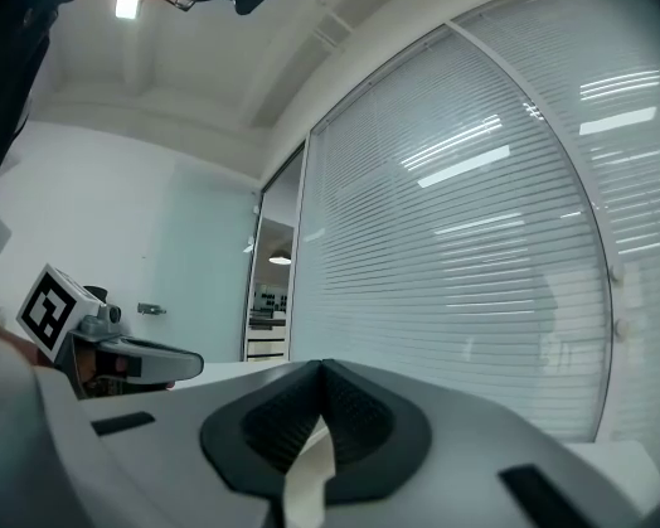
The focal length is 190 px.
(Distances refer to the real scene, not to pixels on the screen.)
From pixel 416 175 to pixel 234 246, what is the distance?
1.608 meters

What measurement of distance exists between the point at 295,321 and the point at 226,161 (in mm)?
1954

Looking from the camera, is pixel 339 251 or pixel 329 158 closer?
pixel 339 251

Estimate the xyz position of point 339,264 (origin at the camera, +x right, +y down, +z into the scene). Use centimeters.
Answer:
(3.7, 0.0, 74.7)

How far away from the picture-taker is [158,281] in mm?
1199

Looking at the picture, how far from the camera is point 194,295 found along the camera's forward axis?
1.373 meters

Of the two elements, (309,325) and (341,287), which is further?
(309,325)

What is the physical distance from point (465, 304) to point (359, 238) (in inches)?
16.25

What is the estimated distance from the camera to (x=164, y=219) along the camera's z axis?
1.277 metres

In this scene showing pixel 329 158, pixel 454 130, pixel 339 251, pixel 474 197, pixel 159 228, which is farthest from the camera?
pixel 159 228

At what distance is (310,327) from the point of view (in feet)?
2.632

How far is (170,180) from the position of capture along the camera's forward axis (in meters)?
1.329

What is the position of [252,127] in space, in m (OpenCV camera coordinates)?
(-0.985, -1.783, 2.063)

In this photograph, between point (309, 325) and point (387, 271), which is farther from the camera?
point (309, 325)

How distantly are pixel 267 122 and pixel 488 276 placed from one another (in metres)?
2.891

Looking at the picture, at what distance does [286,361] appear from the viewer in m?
0.860

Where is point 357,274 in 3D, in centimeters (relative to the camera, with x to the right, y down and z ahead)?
(9.6, 3.5, 66.7)

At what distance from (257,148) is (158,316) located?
2.156m

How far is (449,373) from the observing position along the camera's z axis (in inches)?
14.65

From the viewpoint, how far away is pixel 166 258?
1.266 metres

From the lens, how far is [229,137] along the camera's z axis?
186.6 centimetres

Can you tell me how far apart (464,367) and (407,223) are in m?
0.412

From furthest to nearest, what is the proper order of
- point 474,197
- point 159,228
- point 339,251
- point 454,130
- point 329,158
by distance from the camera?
point 159,228 → point 329,158 → point 339,251 → point 454,130 → point 474,197
